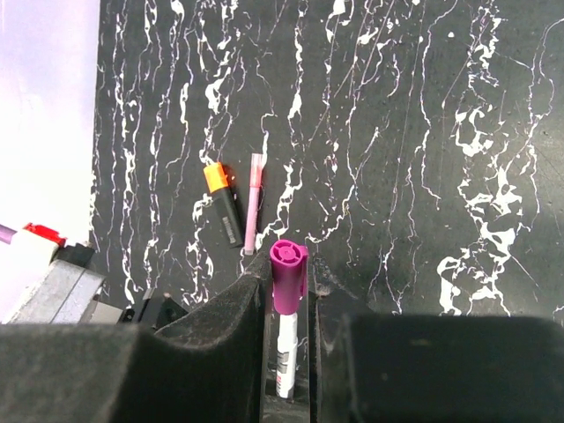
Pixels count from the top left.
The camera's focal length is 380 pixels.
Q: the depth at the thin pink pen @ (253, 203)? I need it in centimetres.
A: 45.1
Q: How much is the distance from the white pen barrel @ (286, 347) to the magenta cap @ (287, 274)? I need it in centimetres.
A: 6.7
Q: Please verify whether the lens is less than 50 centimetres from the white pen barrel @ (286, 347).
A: yep
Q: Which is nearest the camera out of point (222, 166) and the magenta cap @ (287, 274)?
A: magenta cap @ (287, 274)
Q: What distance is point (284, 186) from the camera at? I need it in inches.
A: 17.2
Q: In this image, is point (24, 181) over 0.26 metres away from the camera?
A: yep
